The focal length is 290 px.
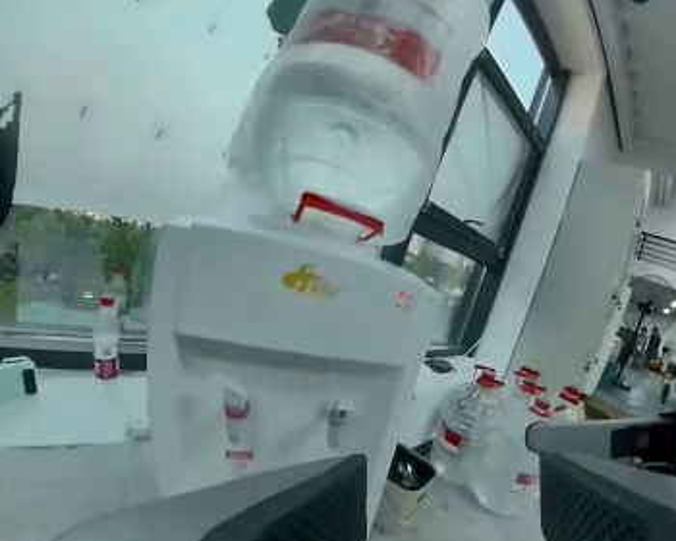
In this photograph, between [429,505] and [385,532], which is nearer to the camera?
[385,532]

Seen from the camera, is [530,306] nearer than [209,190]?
No

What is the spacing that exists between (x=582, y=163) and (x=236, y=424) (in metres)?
2.073

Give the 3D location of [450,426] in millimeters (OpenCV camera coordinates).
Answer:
(430, 644, 1029)

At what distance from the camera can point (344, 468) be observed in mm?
81

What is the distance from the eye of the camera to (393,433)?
0.346m

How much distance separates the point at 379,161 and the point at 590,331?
1.568 meters

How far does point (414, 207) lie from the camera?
40.5 centimetres

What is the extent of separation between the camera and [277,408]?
1.135ft

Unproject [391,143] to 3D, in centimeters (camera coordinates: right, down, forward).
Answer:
(5.4, -14.8, 33.5)

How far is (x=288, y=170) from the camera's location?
335 millimetres

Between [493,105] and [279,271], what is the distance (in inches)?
61.52

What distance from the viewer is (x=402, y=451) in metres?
0.909

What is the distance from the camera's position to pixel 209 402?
324 millimetres

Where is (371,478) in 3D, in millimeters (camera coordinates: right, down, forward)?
(28, 287, 351)

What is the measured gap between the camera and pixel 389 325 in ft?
1.032

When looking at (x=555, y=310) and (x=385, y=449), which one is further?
(x=555, y=310)

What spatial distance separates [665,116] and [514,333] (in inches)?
97.26

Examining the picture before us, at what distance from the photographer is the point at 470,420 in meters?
0.980

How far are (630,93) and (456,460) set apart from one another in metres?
3.058

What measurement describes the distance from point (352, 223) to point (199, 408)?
272 millimetres

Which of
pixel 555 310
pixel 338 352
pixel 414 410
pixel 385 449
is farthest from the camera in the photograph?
pixel 555 310

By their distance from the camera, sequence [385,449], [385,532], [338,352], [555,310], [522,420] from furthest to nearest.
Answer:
[555,310]
[522,420]
[385,532]
[385,449]
[338,352]
